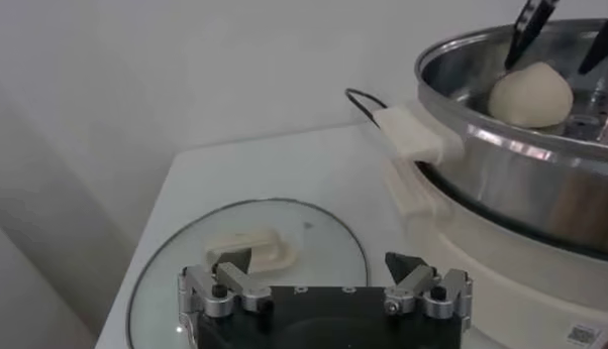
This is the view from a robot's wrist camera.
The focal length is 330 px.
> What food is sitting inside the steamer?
A pale bun
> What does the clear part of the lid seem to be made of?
Glass
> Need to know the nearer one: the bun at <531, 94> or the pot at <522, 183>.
The pot
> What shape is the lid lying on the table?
Round
